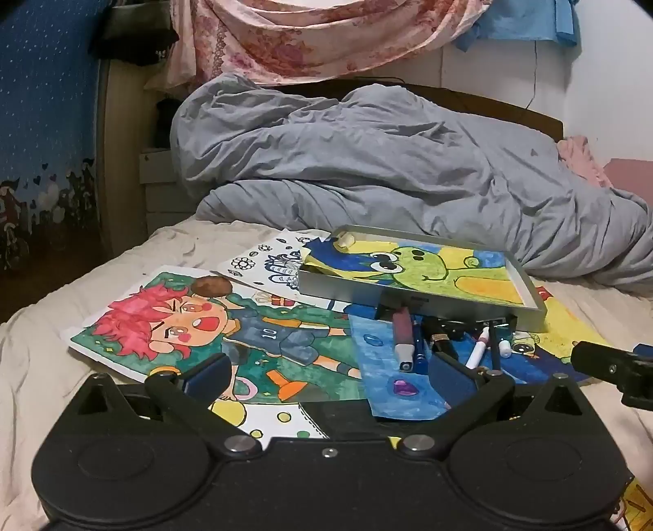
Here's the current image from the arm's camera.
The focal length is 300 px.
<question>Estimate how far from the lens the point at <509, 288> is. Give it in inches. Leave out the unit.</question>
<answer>18.4</answer>
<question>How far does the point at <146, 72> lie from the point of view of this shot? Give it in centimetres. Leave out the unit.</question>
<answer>86.0</answer>
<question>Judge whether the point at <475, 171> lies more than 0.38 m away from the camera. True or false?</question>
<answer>true</answer>
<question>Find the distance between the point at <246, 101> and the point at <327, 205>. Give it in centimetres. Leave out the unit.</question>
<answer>46.4</answer>
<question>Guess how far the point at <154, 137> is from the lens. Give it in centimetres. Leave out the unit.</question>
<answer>104.3</answer>
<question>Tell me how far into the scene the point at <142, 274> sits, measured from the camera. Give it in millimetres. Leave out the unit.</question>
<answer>436</answer>
